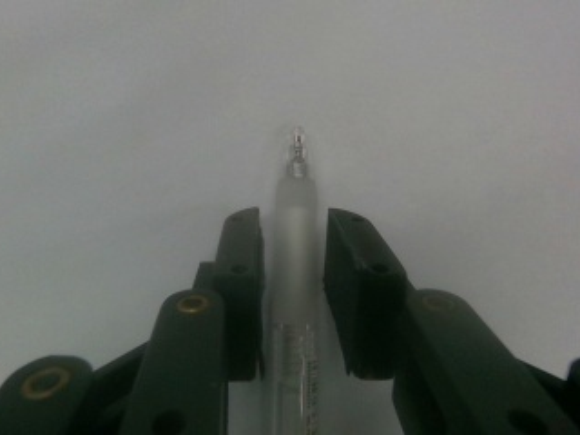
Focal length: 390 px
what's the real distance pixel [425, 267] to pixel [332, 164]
0.040 metres
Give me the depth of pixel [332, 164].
0.118 metres
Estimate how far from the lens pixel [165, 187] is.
0.112 metres
